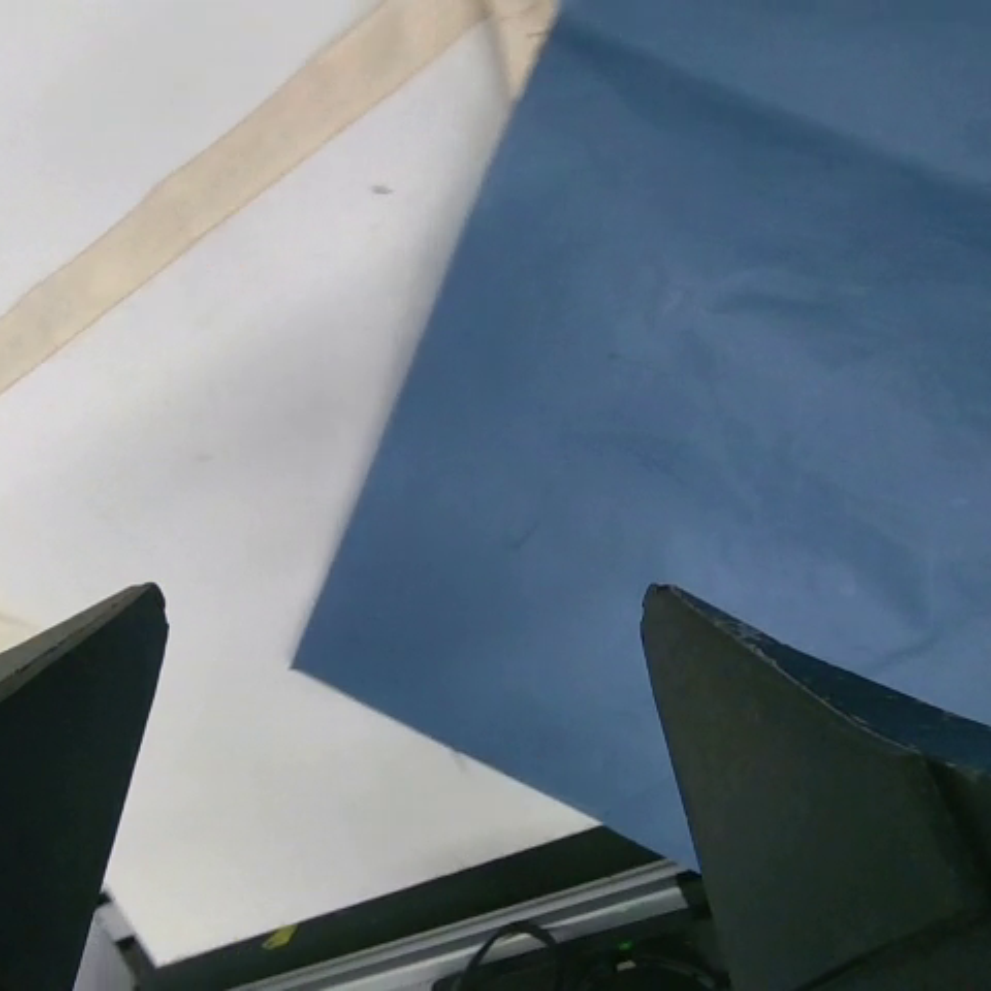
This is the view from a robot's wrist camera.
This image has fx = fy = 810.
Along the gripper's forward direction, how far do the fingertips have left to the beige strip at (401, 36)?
around 21.7 cm
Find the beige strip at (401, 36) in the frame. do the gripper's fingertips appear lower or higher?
lower
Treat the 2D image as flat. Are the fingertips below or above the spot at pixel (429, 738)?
above
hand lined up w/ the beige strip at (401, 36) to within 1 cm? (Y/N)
N
